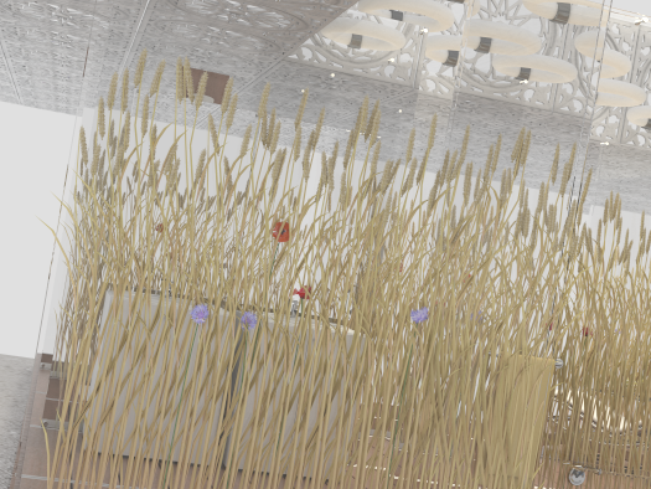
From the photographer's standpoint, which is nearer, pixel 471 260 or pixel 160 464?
pixel 160 464

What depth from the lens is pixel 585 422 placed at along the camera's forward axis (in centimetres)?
538

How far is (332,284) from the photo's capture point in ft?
12.4

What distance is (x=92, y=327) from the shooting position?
142 inches

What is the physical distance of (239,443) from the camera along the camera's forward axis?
147 inches

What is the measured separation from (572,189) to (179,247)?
1439 millimetres

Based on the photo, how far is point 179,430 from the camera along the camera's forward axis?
12.1ft

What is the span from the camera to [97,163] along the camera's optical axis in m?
3.60

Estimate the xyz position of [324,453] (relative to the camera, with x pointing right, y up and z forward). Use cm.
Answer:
(0, -72, 379)

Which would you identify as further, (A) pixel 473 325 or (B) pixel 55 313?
(A) pixel 473 325

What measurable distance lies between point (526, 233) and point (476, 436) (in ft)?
2.46

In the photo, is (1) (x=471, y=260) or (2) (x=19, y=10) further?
(2) (x=19, y=10)

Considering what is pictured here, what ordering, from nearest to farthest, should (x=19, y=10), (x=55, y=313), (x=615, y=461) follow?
1. (x=55, y=313)
2. (x=615, y=461)
3. (x=19, y=10)

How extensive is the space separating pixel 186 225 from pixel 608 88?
2.61 metres

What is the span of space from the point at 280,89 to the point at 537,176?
3.22ft

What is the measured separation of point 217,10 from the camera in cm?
368

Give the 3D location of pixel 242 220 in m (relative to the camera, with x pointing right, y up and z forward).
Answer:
(-0.28, 0.08, 3.71)

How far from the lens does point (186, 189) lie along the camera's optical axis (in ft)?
12.0

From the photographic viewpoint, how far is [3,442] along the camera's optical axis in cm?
627

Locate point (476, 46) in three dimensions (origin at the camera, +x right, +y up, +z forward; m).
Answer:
(0.54, 0.70, 3.90)

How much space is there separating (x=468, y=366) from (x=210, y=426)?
3.08ft

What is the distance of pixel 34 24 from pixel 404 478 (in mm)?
7014

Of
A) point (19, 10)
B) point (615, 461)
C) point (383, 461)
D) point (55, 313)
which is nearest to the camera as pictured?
point (55, 313)
